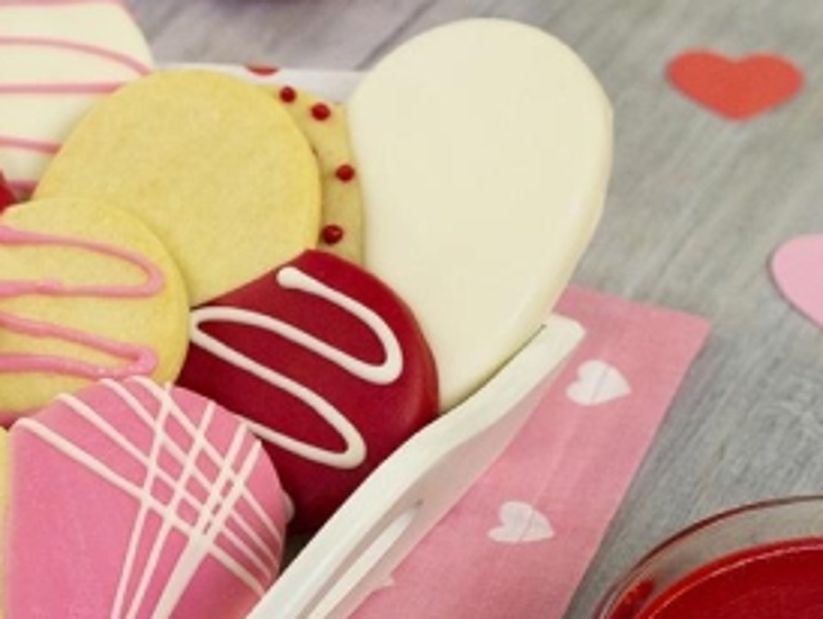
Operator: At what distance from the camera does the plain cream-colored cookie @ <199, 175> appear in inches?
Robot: around 22.8 inches
